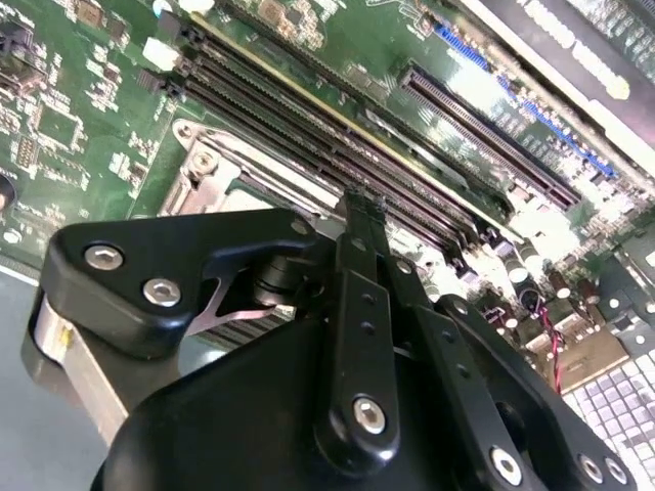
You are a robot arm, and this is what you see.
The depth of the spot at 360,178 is 0.173 metres.
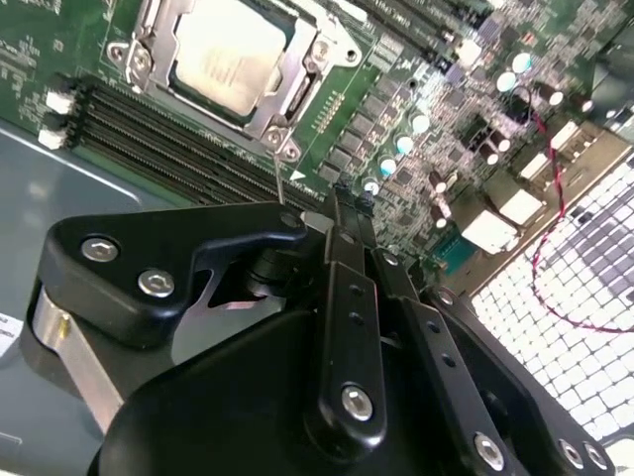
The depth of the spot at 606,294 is 0.143 metres.
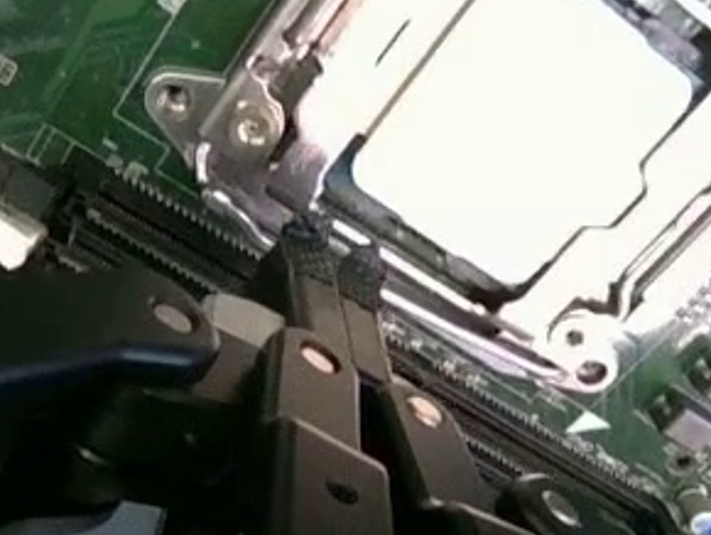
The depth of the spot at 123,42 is 0.154 metres.
